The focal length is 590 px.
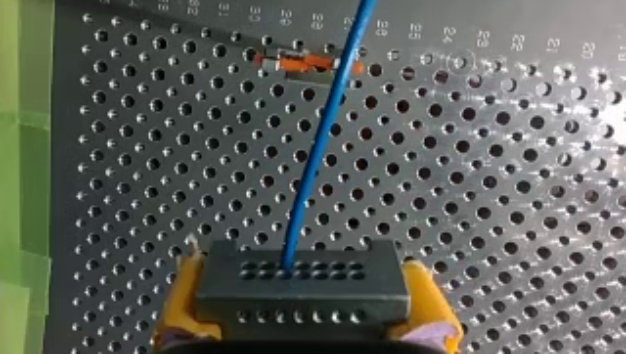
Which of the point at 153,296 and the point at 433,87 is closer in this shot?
the point at 433,87

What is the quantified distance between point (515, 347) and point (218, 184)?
225mm

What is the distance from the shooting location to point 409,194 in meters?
0.381

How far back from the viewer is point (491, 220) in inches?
14.87

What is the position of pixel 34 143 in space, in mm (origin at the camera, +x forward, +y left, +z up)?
(407, 194, 23)

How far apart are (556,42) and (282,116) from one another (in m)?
0.169

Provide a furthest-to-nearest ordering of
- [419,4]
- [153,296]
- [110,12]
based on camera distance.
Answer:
[153,296]
[110,12]
[419,4]

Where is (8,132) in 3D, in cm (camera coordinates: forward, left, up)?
(40.8, 21.3, 3.1)

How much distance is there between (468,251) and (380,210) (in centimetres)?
6.2

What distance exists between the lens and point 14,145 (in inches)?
16.10

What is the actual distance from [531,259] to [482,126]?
0.299ft

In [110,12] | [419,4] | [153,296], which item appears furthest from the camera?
[153,296]

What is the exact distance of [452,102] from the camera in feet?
1.206

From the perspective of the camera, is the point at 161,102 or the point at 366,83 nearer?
the point at 366,83

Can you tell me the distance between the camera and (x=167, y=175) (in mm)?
399

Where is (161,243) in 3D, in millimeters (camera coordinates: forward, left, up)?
(409, 106, -47)

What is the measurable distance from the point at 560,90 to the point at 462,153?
0.066 m

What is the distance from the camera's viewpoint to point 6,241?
424 mm

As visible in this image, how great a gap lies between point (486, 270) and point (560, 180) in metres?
0.072

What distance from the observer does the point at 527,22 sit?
0.354 meters

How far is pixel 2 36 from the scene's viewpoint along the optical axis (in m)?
0.395

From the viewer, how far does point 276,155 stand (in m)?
0.387
